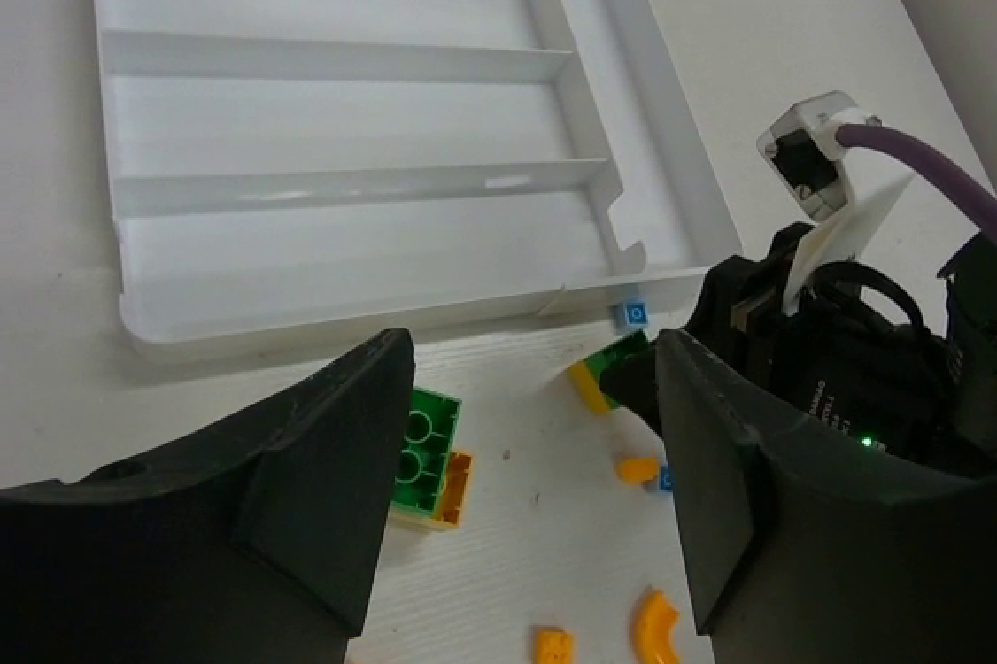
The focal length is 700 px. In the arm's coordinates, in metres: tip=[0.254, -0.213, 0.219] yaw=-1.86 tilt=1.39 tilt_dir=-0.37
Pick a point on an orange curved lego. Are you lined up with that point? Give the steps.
Orange curved lego: at (656, 620)
Where the gripper would land if lowered straight down: (366, 497)
Gap right in the image ≈ 0.153 m
Gap up in the image ≈ -0.051 m
Image right, in the arm's axes = (cos(yaw), sin(yaw)) = (cos(-1.86), sin(-1.86)) = (-0.285, -0.958)
Image up, in the arm's axes = (-sin(yaw), cos(yaw)) = (0.958, -0.285)
Move = gap right * image right + gap up * image up = 0.153 * (-0.285, -0.958) + (-0.051) * (0.958, -0.285) = (-0.092, -0.132) m
Goal = tip + move = (0.254, -0.213) + (-0.092, -0.132) = (0.162, -0.345) m
Distance to move = sqrt((-0.092)^2 + (-0.132)^2) = 0.161 m
Lined up (within 0.02 m)? 0.161 >= 0.02, so no
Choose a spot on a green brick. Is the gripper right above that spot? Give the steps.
Green brick: at (434, 413)
Where the gripper would land if lowered straight down: (366, 497)
Gap right in the image ≈ 0.013 m
Gap up in the image ≈ 0.025 m
Image right, in the arm's axes = (cos(yaw), sin(yaw)) = (cos(-1.86), sin(-1.86)) = (-0.285, -0.958)
Image up, in the arm's axes = (-sin(yaw), cos(yaw)) = (0.958, -0.285)
Move = gap right * image right + gap up * image up = 0.013 * (-0.285, -0.958) + 0.025 * (0.958, -0.285) = (0.020, -0.020) m
Goal = tip + move = (0.254, -0.213) + (0.020, -0.020) = (0.274, -0.233) m
Distance to move = sqrt(0.020^2 + (-0.020)^2) = 0.028 m
Lined up (within 0.02 m)? 0.028 >= 0.02, so no
